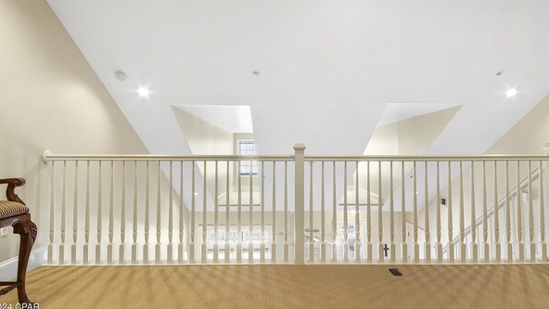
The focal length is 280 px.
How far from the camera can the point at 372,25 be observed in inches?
113

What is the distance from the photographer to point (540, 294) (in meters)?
1.82

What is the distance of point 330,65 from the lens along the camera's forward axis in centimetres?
328

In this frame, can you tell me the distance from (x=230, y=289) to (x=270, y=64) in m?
2.42

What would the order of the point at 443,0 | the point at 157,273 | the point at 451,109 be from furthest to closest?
the point at 451,109
the point at 443,0
the point at 157,273

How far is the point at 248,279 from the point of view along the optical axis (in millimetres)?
2097

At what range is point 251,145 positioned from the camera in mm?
6474

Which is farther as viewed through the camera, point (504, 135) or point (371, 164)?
point (371, 164)

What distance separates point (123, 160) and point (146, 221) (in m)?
0.57

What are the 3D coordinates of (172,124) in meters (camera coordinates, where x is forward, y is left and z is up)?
(4.19, 1.52, 0.44)

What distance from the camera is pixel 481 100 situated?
3671mm

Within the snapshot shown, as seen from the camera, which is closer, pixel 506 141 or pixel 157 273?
pixel 157 273

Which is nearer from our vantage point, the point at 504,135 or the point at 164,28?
the point at 164,28

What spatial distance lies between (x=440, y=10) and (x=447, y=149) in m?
2.63

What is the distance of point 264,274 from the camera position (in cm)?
219

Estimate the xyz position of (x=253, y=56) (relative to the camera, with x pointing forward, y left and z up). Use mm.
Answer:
(3203, 236, 1124)

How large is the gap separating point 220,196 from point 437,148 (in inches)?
173

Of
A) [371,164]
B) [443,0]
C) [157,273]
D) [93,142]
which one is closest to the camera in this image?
[157,273]

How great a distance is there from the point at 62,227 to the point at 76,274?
458 mm

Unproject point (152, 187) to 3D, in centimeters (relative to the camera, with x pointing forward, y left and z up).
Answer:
(526, 227, -62)

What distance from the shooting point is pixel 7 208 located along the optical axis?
1.58 m

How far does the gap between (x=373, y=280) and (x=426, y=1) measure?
8.48 ft

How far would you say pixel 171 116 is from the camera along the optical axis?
13.3 ft
